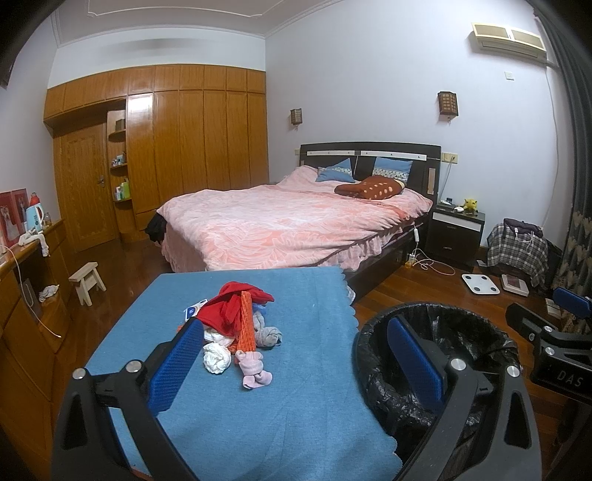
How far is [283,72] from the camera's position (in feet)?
9.14

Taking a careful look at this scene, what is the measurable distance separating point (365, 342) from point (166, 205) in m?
1.81

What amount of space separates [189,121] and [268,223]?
2716mm

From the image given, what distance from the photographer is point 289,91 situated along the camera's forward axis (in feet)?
9.36

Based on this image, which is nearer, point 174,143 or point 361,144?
point 361,144

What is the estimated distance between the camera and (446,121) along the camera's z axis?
1550 millimetres

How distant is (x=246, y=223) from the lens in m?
0.96

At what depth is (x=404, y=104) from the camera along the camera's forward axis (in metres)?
1.79

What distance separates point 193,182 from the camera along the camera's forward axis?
296.4 centimetres

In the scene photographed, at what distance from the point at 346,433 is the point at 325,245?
2.731 ft

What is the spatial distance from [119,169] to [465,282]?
162.85 inches

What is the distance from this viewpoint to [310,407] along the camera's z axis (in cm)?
27.7

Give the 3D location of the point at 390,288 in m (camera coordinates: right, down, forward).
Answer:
(0.640, 0.245, 1.434)

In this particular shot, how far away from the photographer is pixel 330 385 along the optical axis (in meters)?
0.31

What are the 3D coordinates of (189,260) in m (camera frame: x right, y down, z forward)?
(-0.544, 0.042, 1.066)

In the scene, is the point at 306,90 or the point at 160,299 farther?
the point at 306,90

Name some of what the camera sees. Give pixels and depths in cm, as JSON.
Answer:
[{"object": "blue cloth", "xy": [296, 407], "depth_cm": 27.8}, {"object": "red garment", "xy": [236, 300], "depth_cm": 38.5}]

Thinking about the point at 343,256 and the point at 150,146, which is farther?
the point at 150,146
